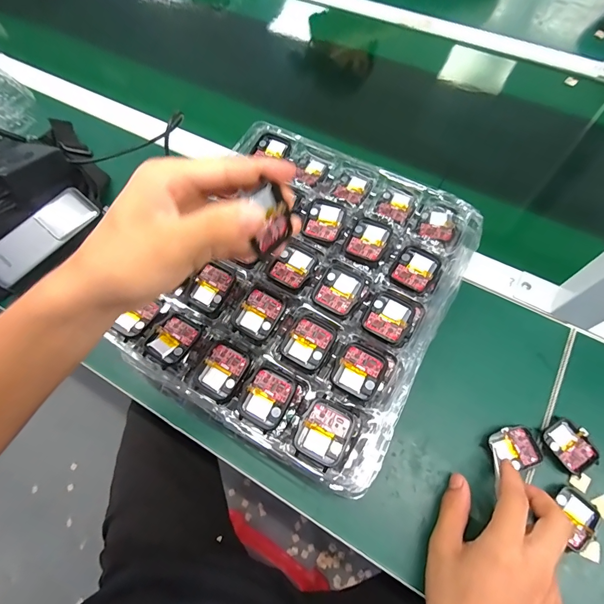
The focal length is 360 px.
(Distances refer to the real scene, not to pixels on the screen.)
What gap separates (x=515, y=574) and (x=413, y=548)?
8.1cm

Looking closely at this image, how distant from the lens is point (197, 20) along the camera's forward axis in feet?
4.232

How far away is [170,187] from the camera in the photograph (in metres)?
0.215

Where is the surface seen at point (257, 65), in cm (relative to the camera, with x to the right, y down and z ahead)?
(-16.7, -89.3, 136.2)

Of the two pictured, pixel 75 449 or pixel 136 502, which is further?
pixel 75 449

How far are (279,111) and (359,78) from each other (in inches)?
15.72

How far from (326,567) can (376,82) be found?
4.697ft

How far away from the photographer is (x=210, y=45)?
1342 mm

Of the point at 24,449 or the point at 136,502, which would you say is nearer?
the point at 136,502

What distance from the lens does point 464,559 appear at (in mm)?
269

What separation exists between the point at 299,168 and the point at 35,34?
1.564 meters

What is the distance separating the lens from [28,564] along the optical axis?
924 millimetres

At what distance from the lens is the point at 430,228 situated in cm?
36.0

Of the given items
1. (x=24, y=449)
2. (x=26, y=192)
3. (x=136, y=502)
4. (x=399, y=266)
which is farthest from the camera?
(x=24, y=449)

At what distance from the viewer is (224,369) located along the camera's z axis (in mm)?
299

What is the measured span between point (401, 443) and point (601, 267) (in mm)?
250

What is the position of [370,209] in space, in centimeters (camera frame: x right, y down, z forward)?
(6.9, -9.4, 36.6)

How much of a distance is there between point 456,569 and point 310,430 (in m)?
0.150

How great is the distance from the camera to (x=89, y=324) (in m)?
0.244

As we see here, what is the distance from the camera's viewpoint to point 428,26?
2.079ft

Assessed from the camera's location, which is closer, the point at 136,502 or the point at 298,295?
the point at 298,295

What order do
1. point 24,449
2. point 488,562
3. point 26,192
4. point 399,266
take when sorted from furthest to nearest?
point 24,449 → point 26,192 → point 399,266 → point 488,562

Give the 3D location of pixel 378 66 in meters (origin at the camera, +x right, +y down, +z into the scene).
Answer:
(0.241, -0.743, 1.139)
